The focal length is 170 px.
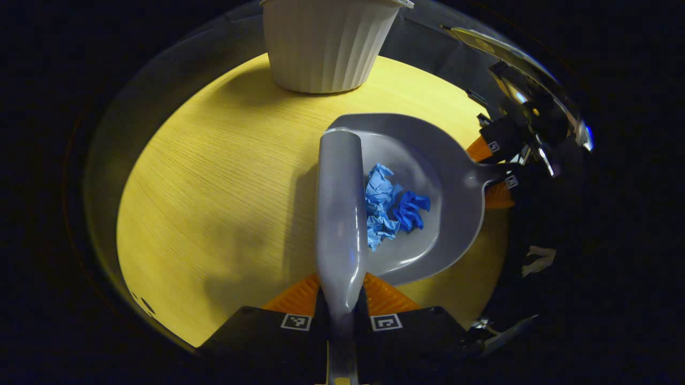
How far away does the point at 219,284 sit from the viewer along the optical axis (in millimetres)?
145

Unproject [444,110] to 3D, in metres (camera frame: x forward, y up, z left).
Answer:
(0.281, 0.210, -0.224)

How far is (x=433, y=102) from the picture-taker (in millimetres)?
286

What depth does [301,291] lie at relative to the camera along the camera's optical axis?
9.6 cm

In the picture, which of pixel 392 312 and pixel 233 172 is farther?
pixel 233 172

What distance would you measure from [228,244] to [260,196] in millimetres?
78

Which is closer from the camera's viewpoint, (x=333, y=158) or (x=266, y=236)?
(x=333, y=158)

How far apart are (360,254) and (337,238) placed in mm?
19

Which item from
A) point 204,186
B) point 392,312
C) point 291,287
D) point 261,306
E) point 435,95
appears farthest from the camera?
point 435,95

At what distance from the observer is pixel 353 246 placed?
0.101m

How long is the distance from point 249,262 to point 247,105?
292 millimetres

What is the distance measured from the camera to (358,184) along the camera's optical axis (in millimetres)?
118

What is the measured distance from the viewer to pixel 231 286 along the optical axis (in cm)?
14.8

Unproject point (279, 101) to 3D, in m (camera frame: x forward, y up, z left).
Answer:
(0.245, 0.189, 0.110)

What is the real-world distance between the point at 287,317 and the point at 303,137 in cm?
22.9

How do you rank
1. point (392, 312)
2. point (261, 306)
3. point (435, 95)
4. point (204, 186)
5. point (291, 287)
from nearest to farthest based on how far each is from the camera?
point (392, 312), point (291, 287), point (261, 306), point (204, 186), point (435, 95)

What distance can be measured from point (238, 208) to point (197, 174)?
0.106 metres

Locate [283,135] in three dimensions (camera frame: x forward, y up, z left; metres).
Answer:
(0.221, 0.097, 0.082)

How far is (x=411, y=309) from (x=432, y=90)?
47.6cm

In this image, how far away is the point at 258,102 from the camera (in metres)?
0.242

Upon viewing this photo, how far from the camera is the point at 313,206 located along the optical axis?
192mm

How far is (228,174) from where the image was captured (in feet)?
0.631

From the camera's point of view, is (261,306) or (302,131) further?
(302,131)
